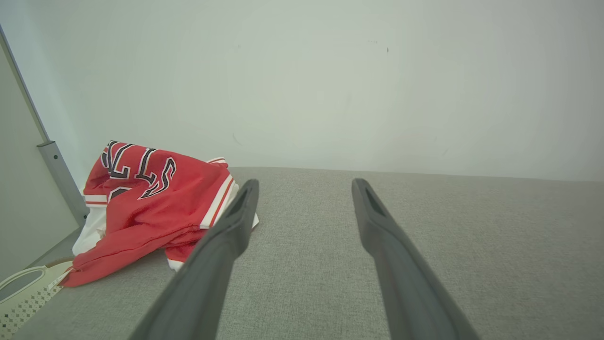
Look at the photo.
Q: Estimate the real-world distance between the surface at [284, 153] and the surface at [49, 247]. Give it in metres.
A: 0.781m
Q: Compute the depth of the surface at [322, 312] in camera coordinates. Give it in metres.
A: 0.216m
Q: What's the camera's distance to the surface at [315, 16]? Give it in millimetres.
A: 521mm
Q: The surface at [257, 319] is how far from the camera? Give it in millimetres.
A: 214mm
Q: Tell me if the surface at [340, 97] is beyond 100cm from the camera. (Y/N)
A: N
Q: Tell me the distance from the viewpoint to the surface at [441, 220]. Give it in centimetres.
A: 31.8cm
